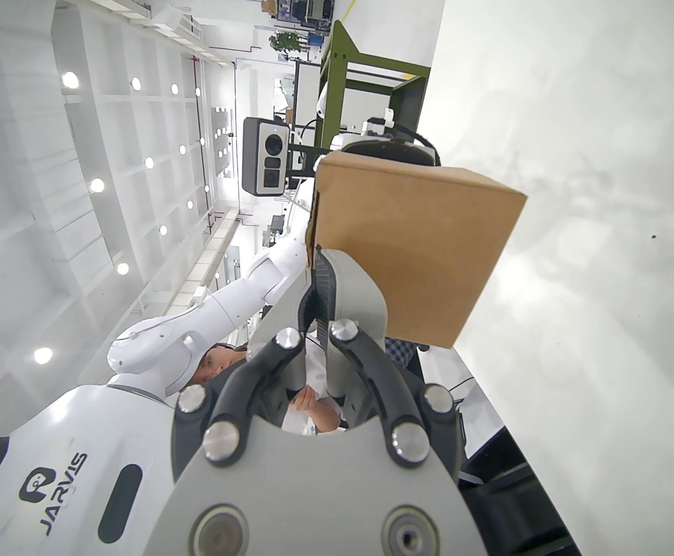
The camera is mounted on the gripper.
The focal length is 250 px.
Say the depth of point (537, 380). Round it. Approx. 11 inches
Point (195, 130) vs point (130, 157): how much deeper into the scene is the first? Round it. Approx. 72 inches
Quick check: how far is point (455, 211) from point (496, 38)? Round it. Approx. 15 inches
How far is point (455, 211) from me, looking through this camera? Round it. Approx. 5 inches
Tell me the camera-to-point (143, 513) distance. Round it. Approx. 9 inches
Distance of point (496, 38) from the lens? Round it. Approx. 12 inches
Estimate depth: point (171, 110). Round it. Approx. 202 inches
